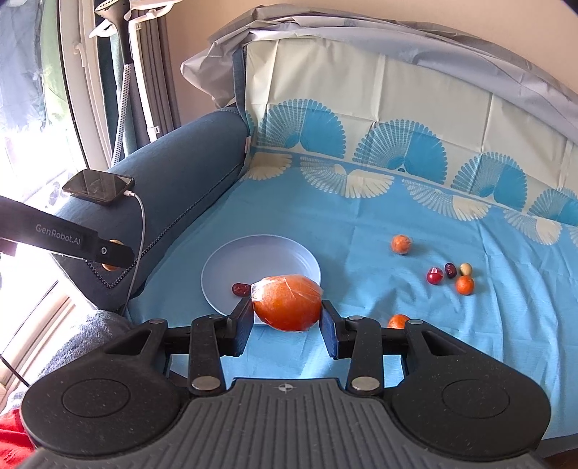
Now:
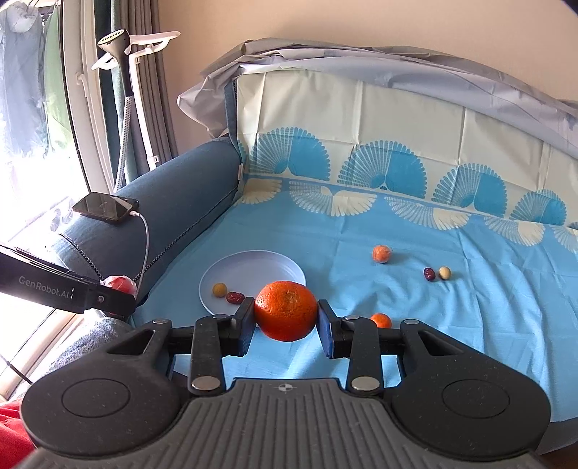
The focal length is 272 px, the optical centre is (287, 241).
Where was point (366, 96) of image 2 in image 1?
[388, 72]
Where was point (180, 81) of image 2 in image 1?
[185, 49]
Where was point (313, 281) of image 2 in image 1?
[328, 272]
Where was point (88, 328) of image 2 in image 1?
[80, 323]
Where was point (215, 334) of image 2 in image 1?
on the gripper
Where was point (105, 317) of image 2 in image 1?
[98, 310]
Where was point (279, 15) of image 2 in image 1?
out of view
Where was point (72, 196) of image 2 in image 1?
[69, 169]
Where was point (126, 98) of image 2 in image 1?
[126, 66]
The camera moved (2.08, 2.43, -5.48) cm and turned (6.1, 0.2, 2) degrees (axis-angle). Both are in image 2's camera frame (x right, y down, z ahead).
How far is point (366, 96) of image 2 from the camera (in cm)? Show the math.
In image 1: (388, 72)
Lens distortion: too large to triangulate
Estimated depth ≈ 66.4 cm
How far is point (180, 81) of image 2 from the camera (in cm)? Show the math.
In image 1: (185, 49)
Lens distortion: too large to triangulate
Estimated depth ≈ 96.2 cm
